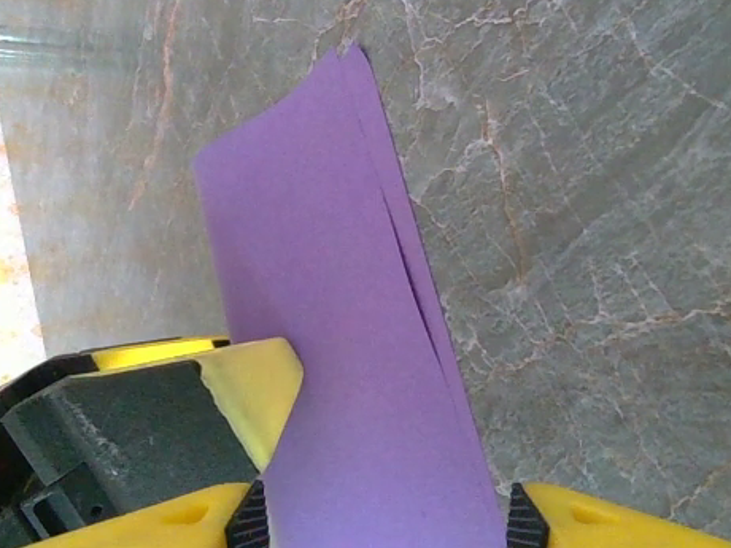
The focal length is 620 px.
In this image, the depth of the surface at (720,355) is roughly 4.2 inches.
Measured from the camera, the closer of the surface at (29,467) and the surface at (309,518) is the surface at (29,467).
Relative to the camera, the surface at (542,405) sits at a depth of 5.5 inches.
In camera coordinates, the surface at (712,507) has a depth of 4.4 inches.
